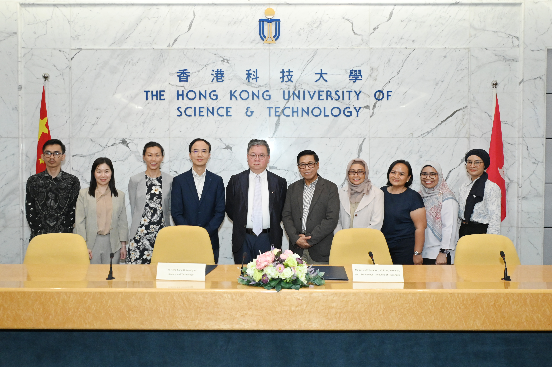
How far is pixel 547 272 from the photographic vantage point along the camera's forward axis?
2.48 metres

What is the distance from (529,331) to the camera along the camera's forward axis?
2.02 meters

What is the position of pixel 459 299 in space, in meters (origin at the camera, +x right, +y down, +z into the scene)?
(0.92, 0.58, 1.93)

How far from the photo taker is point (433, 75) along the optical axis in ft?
16.2

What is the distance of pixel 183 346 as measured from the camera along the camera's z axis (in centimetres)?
206

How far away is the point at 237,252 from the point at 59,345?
6.26ft

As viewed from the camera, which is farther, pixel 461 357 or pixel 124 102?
pixel 124 102

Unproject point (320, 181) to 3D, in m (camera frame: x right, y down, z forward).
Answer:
(0.43, -0.02, 3.75)

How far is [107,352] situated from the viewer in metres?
2.06

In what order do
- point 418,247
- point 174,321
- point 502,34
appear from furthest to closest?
point 502,34 → point 418,247 → point 174,321

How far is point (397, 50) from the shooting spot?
195 inches

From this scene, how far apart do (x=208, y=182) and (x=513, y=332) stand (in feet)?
9.20

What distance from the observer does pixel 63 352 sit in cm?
206

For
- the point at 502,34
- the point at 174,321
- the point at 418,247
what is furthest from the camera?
the point at 502,34

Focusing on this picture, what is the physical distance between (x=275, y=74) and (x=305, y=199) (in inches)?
78.3

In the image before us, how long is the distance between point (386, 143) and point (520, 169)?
1702 mm

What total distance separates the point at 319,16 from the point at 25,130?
4043mm

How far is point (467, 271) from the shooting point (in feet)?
8.18

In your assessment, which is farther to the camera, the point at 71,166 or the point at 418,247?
the point at 71,166

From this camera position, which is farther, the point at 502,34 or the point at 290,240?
the point at 502,34

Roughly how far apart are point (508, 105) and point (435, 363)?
4.07 meters

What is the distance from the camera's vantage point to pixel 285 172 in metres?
5.02

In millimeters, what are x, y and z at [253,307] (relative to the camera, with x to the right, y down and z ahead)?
(-113, 626, 1943)
